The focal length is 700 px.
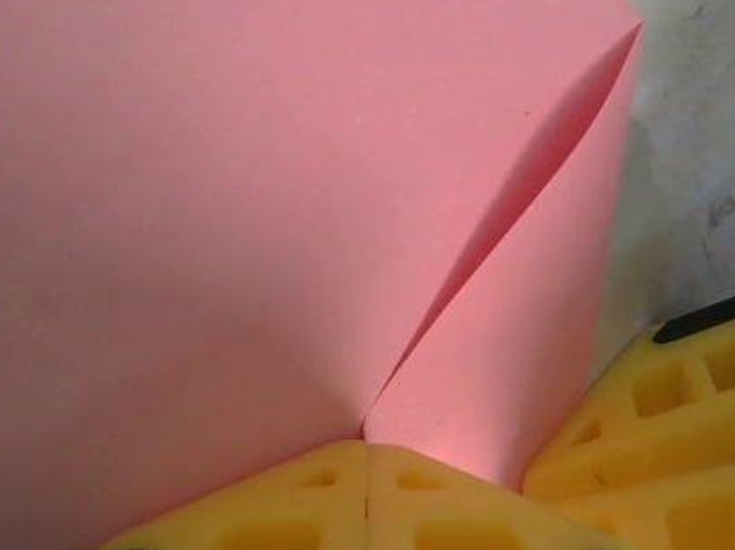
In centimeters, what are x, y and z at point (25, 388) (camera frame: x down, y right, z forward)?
(1.0, -3.1, 6.4)

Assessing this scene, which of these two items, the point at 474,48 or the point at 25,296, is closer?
the point at 25,296

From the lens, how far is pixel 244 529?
0.240 feet

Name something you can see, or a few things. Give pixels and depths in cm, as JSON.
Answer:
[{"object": "sheet", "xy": [162, 146], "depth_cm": 6.5}]

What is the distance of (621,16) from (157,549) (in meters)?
0.091

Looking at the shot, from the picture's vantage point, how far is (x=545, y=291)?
0.106 metres

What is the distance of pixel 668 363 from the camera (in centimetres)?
11.4

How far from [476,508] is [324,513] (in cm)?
1.6

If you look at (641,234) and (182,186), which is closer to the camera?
(182,186)

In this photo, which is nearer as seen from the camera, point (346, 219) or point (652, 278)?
point (346, 219)

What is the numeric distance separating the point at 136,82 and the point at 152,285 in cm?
1.9

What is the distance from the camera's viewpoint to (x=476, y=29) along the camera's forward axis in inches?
3.28

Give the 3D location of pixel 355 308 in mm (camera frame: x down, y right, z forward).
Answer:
(4, -1, 85)

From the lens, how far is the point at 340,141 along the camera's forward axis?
0.076m

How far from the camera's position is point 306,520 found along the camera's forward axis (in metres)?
0.073

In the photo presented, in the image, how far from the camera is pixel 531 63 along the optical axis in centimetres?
9.1

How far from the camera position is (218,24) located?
64 millimetres
